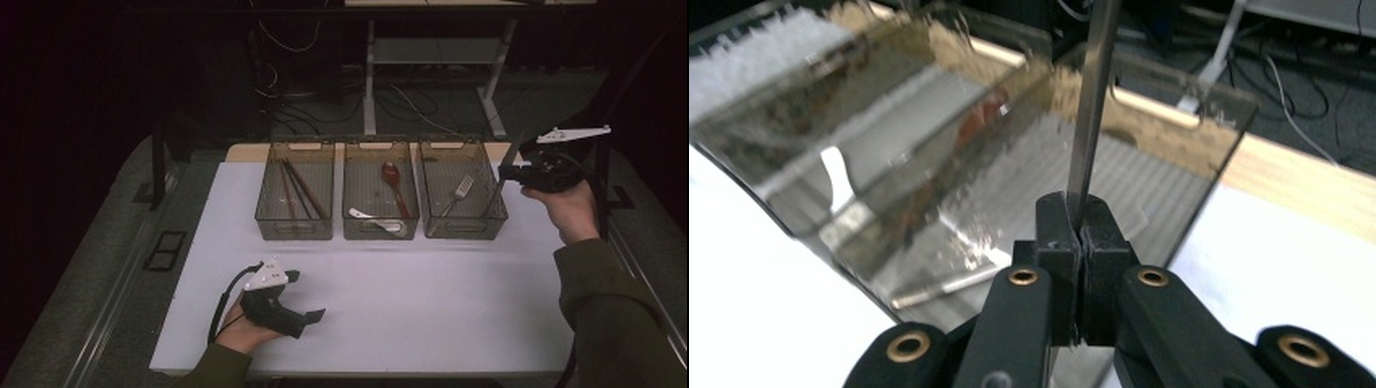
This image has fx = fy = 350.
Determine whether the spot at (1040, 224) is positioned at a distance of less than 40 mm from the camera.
no
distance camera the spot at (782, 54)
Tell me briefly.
The depth is 436 mm.
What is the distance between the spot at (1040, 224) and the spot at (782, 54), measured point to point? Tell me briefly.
My estimate is 504 mm.
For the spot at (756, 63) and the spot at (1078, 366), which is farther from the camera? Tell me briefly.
The spot at (756, 63) is further away.
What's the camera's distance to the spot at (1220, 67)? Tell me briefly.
1441 mm from the camera.
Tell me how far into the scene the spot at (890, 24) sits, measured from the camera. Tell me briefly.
Close to 374 mm.
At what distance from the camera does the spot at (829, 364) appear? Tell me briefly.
The depth is 232 mm.
